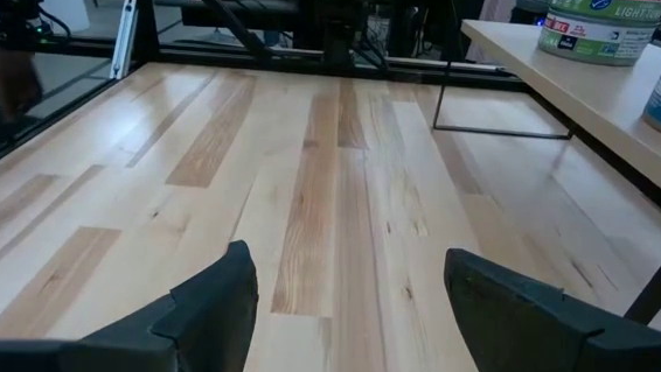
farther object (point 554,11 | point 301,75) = point 301,75
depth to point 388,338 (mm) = 253
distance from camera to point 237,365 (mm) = 85
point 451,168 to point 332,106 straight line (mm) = 225
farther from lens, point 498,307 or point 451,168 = point 451,168
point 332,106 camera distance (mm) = 600
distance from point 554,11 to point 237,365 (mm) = 399
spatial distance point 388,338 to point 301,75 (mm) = 570
